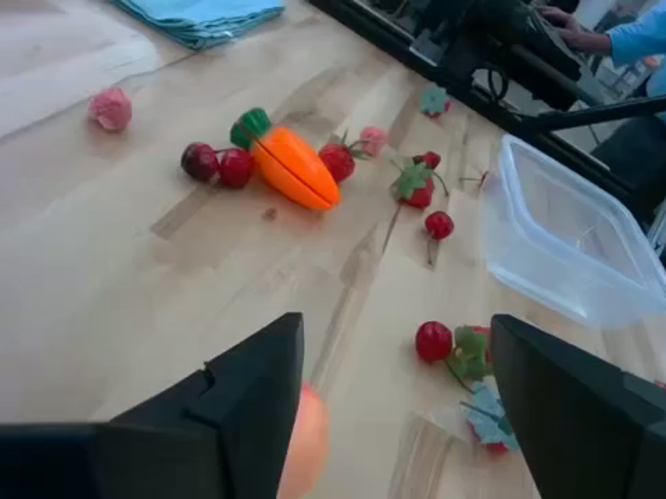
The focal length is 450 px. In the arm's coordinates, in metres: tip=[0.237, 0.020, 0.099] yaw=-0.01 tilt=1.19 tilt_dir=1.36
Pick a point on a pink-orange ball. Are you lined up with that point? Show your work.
Pink-orange ball: pixel (308, 437)
Where the gripper would land if lowered vertically: (240, 496)
Offset right in the picture: about 0.016 m
Offset up in the picture: about 0.016 m
Picture right, in the arm's axes = (cos(yaw), sin(yaw)) = (cos(-0.01), sin(-0.01)) = (1.000, -0.010)
Picture up, in the arm's axes = (-sin(yaw), cos(yaw)) = (0.010, 1.000)
Move = offset right * picture right + offset up * picture up = 0.016 * (1.000, -0.010) + 0.016 * (0.010, 1.000) = (0.016, 0.016) m
Target = tip + move = (0.237, 0.020) + (0.016, 0.016) = (0.253, 0.036) m
Distance to move = sqrt(0.016^2 + 0.016^2) = 0.023 m
Lined up (within 0.02 m)? 0.023 >= 0.02, so no
